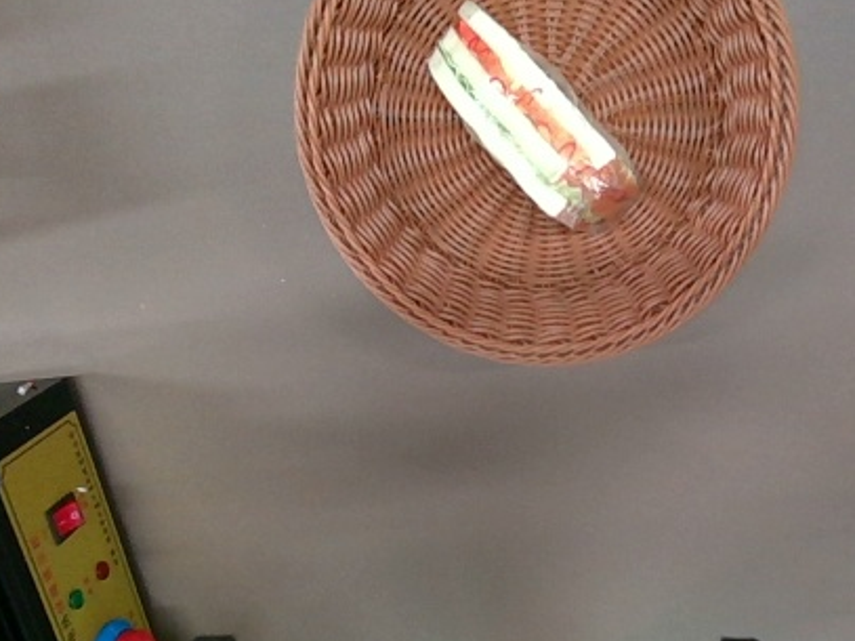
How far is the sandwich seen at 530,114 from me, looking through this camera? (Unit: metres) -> 0.432
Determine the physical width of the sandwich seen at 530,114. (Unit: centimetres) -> 5.3
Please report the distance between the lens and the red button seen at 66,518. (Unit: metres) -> 0.562
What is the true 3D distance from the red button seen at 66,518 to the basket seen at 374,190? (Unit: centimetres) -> 31.4
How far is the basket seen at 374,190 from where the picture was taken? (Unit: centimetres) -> 52.2
